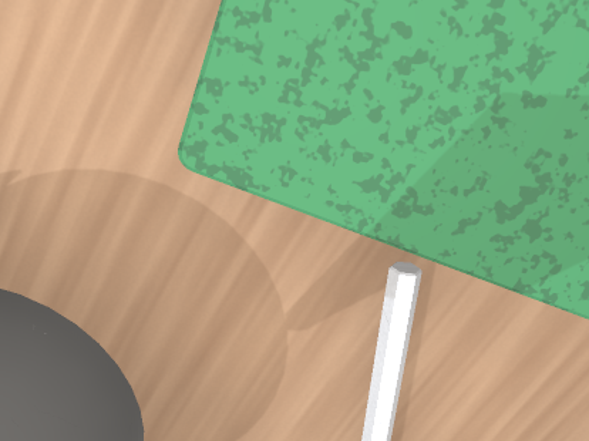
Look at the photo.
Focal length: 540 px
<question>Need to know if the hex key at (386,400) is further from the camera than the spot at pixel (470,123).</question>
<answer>Yes.</answer>
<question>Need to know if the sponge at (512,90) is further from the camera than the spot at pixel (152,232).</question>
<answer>No.</answer>
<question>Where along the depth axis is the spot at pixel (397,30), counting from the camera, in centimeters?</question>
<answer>9.2</answer>
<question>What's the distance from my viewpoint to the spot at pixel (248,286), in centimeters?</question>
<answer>14.0</answer>
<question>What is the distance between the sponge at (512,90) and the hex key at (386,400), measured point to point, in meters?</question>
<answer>0.086</answer>
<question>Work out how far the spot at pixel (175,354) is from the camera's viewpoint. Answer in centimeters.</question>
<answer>14.9</answer>
